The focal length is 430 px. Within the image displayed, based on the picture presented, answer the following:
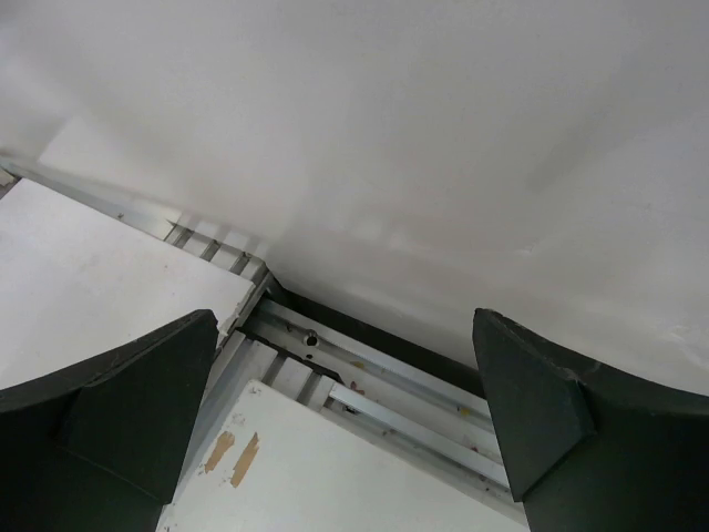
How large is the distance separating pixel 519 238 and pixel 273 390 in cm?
19.2

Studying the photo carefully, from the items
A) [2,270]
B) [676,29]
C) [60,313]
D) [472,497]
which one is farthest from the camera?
[2,270]

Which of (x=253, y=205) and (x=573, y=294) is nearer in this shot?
(x=573, y=294)

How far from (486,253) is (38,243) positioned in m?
0.375

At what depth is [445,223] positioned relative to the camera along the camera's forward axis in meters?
0.178

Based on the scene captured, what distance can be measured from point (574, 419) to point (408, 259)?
147 mm

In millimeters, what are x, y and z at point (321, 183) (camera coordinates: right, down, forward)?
(-16, -40, 196)

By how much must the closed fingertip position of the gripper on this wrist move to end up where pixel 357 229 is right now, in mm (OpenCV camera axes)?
(6, -38, 71)

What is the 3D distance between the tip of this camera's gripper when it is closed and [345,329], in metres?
0.208

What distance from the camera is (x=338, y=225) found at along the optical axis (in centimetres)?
22.5

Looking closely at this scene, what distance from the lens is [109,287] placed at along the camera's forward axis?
33.6 cm

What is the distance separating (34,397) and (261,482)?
210mm

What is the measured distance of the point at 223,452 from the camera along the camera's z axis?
0.270 metres

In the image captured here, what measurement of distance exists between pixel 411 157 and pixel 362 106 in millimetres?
25

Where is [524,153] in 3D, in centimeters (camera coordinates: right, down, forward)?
(4.9, -3.5, 12.7)

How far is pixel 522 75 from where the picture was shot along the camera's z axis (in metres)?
0.106

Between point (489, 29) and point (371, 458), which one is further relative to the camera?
point (371, 458)

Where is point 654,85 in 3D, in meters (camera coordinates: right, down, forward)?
(0.064, -0.041, 0.093)

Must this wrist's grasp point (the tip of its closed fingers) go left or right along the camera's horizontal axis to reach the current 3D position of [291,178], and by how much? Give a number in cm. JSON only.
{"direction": "left", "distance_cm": 2.5}

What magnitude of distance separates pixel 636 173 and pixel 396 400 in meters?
0.225

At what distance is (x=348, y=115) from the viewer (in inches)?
5.84

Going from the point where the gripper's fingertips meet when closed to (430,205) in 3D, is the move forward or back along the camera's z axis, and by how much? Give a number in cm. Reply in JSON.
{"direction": "forward", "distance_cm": 2.2}

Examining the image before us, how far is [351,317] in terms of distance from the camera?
0.356 meters

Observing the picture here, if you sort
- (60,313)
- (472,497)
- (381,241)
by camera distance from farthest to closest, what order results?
(60,313) → (472,497) → (381,241)

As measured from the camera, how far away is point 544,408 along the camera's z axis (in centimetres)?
9.3

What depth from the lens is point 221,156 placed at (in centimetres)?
22.0

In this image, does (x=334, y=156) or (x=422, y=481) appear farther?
(x=422, y=481)
